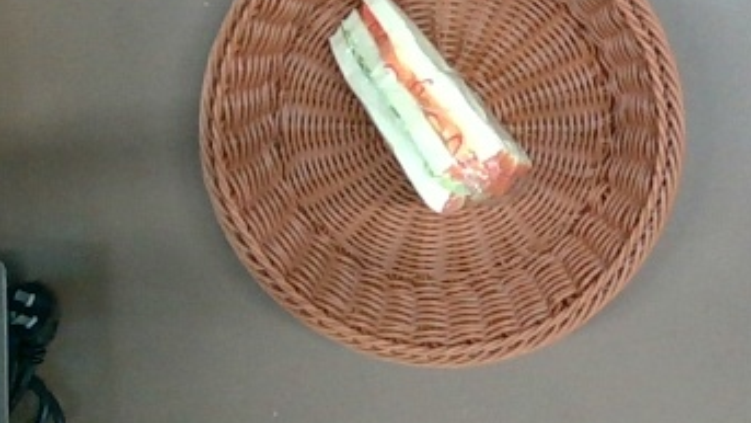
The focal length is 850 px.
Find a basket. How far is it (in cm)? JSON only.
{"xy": [241, 110], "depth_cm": 53.1}
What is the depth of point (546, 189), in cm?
56.3
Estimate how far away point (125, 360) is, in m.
0.60
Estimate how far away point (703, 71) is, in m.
0.56
